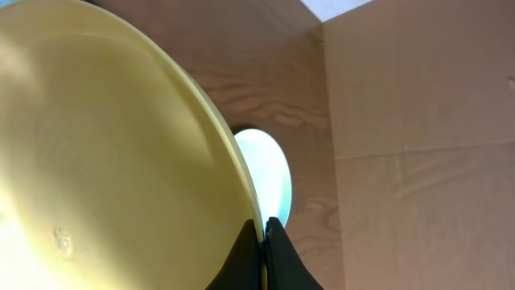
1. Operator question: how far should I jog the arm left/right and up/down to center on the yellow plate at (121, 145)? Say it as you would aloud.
six centimetres to the left, two centimetres up
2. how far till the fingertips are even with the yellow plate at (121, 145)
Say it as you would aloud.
four centimetres
